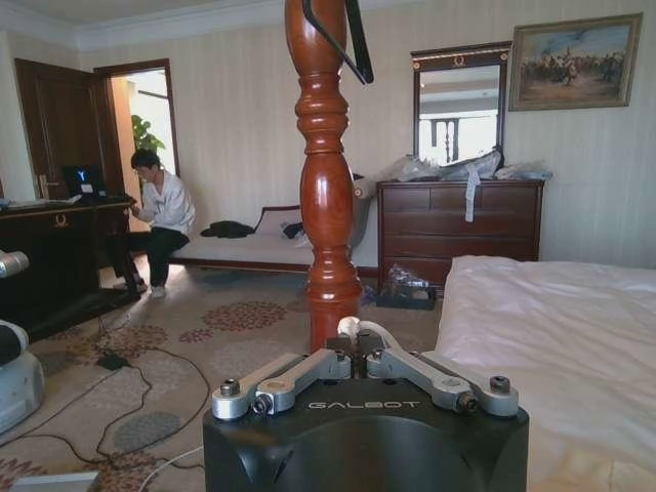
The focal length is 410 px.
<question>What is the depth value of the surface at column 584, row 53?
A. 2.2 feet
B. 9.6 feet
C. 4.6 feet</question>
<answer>B</answer>
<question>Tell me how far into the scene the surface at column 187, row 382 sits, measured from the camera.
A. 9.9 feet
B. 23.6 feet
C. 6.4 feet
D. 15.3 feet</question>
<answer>C</answer>
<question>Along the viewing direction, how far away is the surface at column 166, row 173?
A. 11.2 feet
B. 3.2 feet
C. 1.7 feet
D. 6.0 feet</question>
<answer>A</answer>
